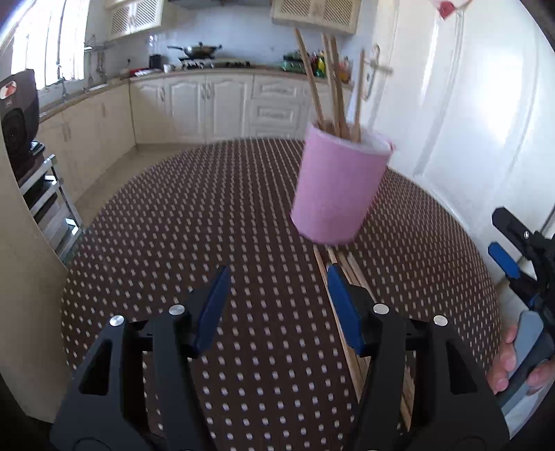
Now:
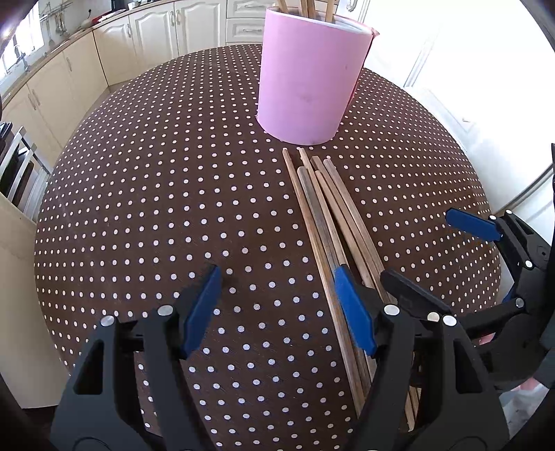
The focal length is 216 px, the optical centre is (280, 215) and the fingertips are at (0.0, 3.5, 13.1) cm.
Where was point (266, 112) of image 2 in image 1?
[300, 215]
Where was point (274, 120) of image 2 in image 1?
[307, 223]
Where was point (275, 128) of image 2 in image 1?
[307, 230]
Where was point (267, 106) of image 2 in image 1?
[302, 211]
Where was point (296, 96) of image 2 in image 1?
[327, 206]
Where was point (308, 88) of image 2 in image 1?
[337, 201]
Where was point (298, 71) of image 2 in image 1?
[331, 187]
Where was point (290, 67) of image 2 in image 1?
[325, 183]
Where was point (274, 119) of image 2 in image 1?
[307, 222]
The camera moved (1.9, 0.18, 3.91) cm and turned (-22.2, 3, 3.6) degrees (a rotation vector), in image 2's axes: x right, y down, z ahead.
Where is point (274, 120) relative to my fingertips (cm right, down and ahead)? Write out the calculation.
Match in image 1: (307, 223)
Lens distortion: small
Without the rotation = (307, 223) rotated by (22.2, -3, -3.6) degrees = (295, 135)
Shift in x = 295 − 274 = 21 px
Pixels from centre = 295 − 280 = 15 px
Depth = (focal length × move right − pixels from centre × move ahead) / shift = (216 × 1.9 − 15 × 3.91) / 21 = (410.4 − 58.65) / 21 = 351.75 / 21 = 16.8 cm
Right of the camera ≈ -0.5 cm
Down from the camera ≈ -7.8 cm
Offset = (right, down, depth) − fingertips = (-0.5, -7.8, 16.8) − (0.0, 3.5, 13.1) = (-0.5, -11.3, 3.7) cm
Between the fingers? no
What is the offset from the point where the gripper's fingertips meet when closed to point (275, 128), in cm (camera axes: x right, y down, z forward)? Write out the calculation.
Match in image 1: (307, 230)
Lens distortion: small
Without the rotation = (307, 230) rotated by (22.2, -3, -3.6) degrees = (295, 143)
Shift in x = 295 − 275 = 20 px
Pixels from centre = 295 − 280 = 15 px
Depth = (focal length × move right − pixels from centre × move ahead) / shift = (216 × 1.9 − 15 × 3.91) / 20 = (410.4 − 58.65) / 20 = 351.75 / 20 = 17.6 cm
Right of the camera ≈ -0.5 cm
Down from the camera ≈ -7.5 cm
Offset = (right, down, depth) − fingertips = (-0.5, -7.5, 17.6) − (0.0, 3.5, 13.1) = (-0.5, -11.0, 4.5) cm
Between the fingers? no
